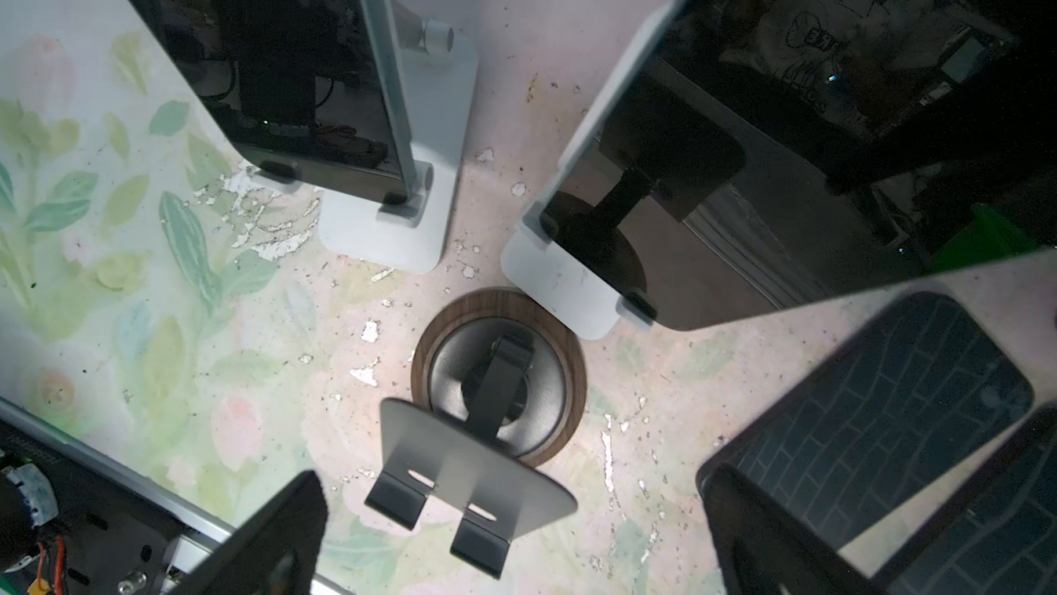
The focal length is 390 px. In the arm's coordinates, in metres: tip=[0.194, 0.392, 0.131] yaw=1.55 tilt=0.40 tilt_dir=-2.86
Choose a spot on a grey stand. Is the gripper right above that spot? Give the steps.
Grey stand: at (444, 460)
Spot straight below the gripper: (530, 358)
Error right in the image ≈ -0.029 m
Error up in the image ≈ -0.022 m
Image right, in the arm's axes = (cos(yaw), sin(yaw)) = (cos(1.55), sin(1.55)) = (0.021, 1.000)
Image up, in the arm's axes = (-sin(yaw), cos(yaw)) = (-1.000, 0.021)
Move = error right * image right + error up * image up = -0.029 * (0.021, 1.000) + (-0.022) * (-1.000, 0.021) = (0.021, -0.029) m
New position = tip + move = (0.194, 0.392) + (0.021, -0.029) = (0.215, 0.363) m
Length of the move = sqrt(0.021^2 + (-0.029)^2) = 0.036 m
Lined up (within 0.02 m)? 0.036 >= 0.02, so no
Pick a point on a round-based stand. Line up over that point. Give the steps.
Round-based stand: at (491, 313)
Spot straight below the gripper: (530, 358)
Error right in the image ≈ -0.021 m
Error up in the image ≈ 0.017 m
Image right, in the arm's axes = (cos(yaw), sin(yaw)) = (cos(1.55), sin(1.55)) = (0.021, 1.000)
Image up, in the arm's axes = (-sin(yaw), cos(yaw)) = (-1.000, 0.021)
Move = error right * image right + error up * image up = -0.021 * (0.021, 1.000) + 0.017 * (-1.000, 0.021) = (-0.017, -0.021) m
New position = tip + move = (0.194, 0.392) + (-0.017, -0.021) = (0.177, 0.371) m
Length of the move = sqrt((-0.017)^2 + (-0.021)^2) = 0.027 m
Already lined up (within 0.02 m)? 0.027 >= 0.02, so no
